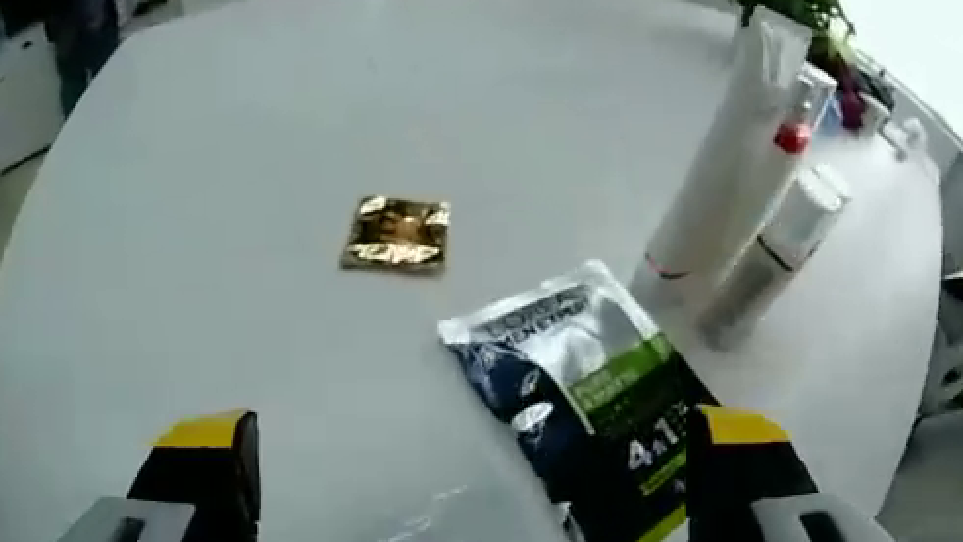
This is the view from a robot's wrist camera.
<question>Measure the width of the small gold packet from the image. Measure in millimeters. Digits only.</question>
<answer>61</answer>
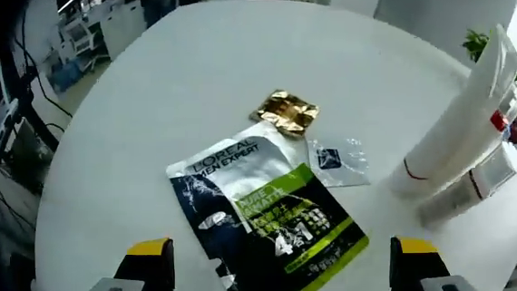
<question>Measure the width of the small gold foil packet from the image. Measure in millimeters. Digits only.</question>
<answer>61</answer>
